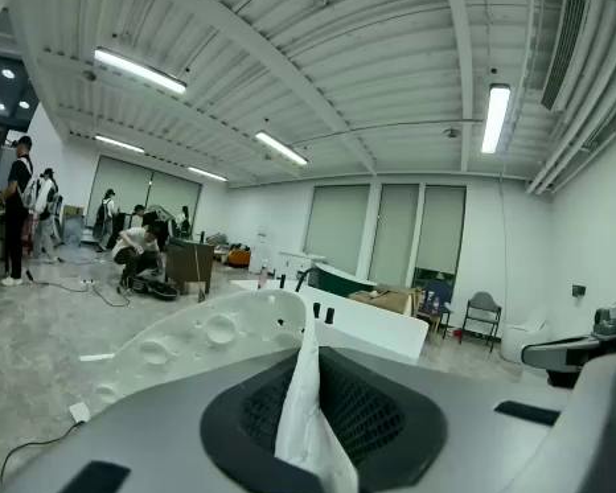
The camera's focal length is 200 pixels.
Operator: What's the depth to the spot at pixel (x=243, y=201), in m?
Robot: 6.443 m
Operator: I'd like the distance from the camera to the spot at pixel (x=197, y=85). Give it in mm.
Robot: 2123 mm
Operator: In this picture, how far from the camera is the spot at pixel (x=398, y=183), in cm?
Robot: 372.0 cm
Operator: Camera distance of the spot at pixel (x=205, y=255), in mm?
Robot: 2736 mm
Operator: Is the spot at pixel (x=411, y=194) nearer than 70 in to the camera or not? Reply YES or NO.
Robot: NO
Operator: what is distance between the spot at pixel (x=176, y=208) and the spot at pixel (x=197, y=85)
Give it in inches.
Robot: 170.2 in
